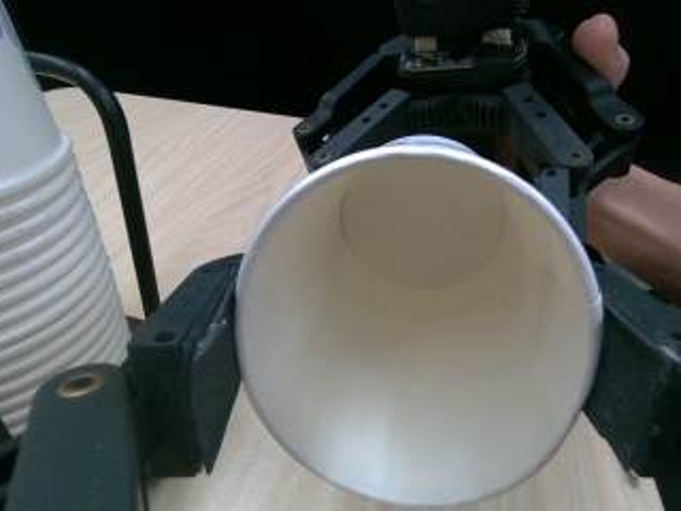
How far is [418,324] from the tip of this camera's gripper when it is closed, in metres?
0.022

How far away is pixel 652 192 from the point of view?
0.249 m

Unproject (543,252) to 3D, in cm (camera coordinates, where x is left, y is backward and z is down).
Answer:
(-4.0, -9.0, -0.1)

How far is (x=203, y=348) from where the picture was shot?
72 mm

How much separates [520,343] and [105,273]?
0.425ft

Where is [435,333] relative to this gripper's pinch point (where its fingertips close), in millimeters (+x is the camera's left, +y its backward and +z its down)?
(-13, -10, 13)

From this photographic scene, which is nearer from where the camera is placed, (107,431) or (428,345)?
(107,431)

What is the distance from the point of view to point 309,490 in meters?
0.167

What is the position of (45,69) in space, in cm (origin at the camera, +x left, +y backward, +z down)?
(8.8, -13.9, -5.6)

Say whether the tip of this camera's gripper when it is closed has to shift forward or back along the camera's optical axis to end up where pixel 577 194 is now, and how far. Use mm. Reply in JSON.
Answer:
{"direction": "forward", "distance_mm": 21}

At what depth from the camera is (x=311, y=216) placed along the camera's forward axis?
99mm

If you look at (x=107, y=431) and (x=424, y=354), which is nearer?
(x=107, y=431)

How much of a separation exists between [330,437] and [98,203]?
31.0 centimetres

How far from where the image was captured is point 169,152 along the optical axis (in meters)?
0.431

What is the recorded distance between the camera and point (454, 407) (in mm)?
97

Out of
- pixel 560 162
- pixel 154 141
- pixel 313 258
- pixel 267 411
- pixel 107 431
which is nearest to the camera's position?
pixel 107 431

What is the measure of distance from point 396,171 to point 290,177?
0.937ft

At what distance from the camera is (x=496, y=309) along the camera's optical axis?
114mm

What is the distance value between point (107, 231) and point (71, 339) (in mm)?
188

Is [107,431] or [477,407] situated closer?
[107,431]

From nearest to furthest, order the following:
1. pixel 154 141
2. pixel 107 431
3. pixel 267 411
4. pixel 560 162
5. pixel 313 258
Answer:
pixel 107 431
pixel 267 411
pixel 313 258
pixel 560 162
pixel 154 141

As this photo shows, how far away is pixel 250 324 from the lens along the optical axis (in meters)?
0.086

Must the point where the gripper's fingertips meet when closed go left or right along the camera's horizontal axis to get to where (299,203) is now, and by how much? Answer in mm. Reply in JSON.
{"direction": "left", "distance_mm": 19}

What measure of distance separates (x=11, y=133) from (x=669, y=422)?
0.145m

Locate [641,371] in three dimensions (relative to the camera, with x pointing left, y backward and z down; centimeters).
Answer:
(-4.5, -6.7, 1.7)

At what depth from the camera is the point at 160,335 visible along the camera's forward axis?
6.9cm

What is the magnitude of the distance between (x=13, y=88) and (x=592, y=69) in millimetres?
180
